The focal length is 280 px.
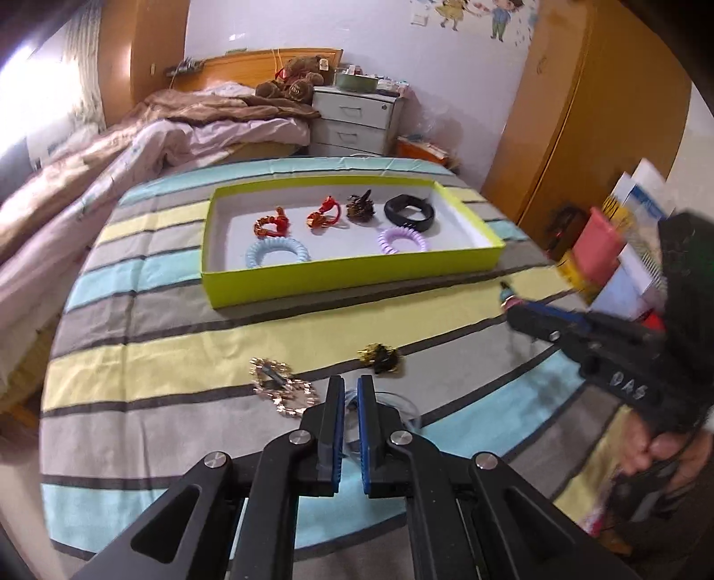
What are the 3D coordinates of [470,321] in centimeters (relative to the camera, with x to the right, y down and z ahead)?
(9.9, 0.8, 21.9)

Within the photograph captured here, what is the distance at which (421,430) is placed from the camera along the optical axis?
0.15 metres

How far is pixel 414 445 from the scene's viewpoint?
75mm

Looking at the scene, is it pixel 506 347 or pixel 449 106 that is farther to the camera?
pixel 449 106

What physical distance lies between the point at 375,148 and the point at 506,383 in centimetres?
129.4

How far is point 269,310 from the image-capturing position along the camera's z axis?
0.636 ft

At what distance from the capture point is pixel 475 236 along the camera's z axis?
285 millimetres

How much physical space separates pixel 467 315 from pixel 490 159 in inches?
65.89

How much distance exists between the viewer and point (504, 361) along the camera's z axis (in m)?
0.20

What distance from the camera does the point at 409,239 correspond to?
0.905ft

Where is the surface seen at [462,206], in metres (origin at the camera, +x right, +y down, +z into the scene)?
(0.131, -0.127, 0.295)

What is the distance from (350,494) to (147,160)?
30.83 inches

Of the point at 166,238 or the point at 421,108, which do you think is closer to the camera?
the point at 166,238

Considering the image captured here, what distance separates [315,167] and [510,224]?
0.31 metres

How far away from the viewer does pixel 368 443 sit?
7.7 cm

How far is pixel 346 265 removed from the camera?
0.20 meters

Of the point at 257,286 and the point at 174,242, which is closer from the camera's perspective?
the point at 257,286

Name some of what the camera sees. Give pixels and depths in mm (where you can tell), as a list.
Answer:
- small clip (382,357): 171 mm
- chain bracelet (286,393)
